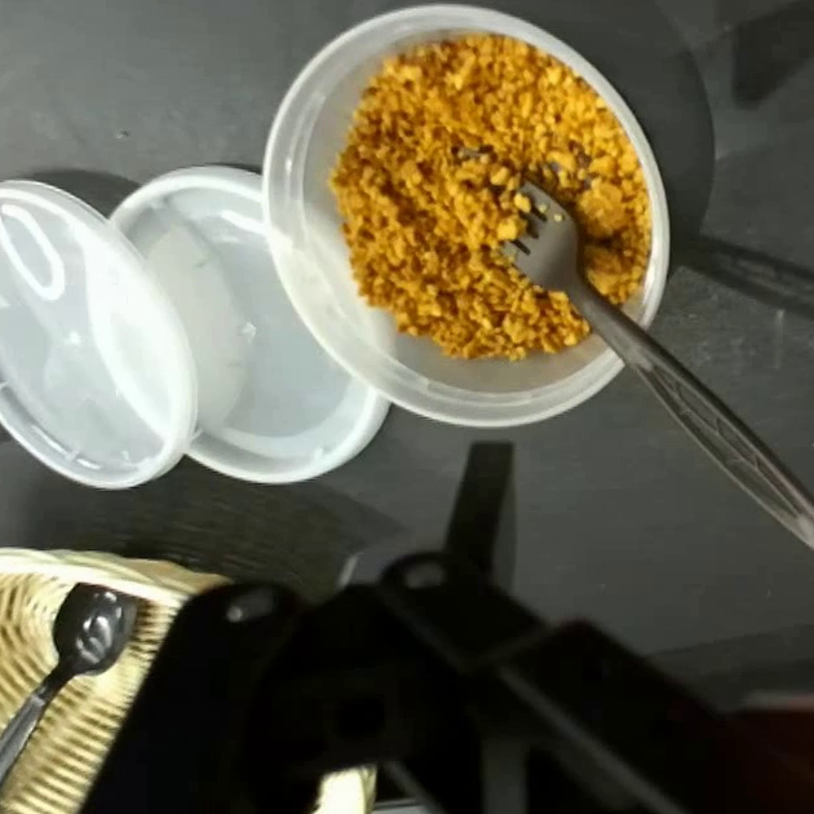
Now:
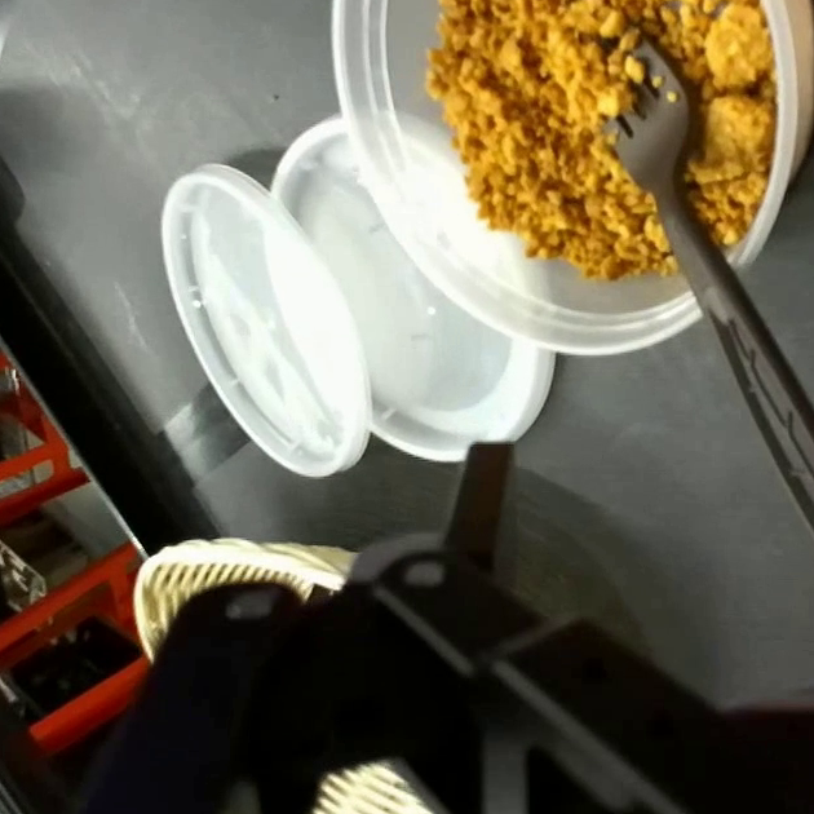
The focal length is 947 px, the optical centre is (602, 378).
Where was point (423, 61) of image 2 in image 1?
[331, 162]
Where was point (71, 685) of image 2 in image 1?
out of view
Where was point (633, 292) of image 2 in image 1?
[486, 372]
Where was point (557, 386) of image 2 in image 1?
[385, 429]
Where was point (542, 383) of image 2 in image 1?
[373, 424]
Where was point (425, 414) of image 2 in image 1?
[235, 436]
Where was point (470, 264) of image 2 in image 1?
[353, 334]
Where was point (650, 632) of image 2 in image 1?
hidden
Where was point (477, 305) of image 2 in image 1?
[362, 372]
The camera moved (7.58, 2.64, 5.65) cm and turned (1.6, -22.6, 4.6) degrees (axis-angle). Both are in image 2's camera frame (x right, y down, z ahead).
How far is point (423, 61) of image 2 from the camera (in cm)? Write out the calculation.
Same point in image 1: (331, 162)
Lens distortion: small
Corrected for the turn = (331, 162) rotated by (-1.6, 22.6, -4.6) degrees = (697, 204)
Parallax in x = 697 - 423 = 274 px
Pixels from centre = 697 - 602 = 95 px
Depth = (focal length * move right - pixels from centre * move ahead) / parallax = (947 * 7.58 - 95 * 5.65) / 274 = (7178.26 - 536.75) / 274 = 6641.51 / 274 = 24.2 cm
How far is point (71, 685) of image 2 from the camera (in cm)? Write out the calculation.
Same point in image 1: out of view, so can't triangulate
Depth by eye ≈ 259.4 cm
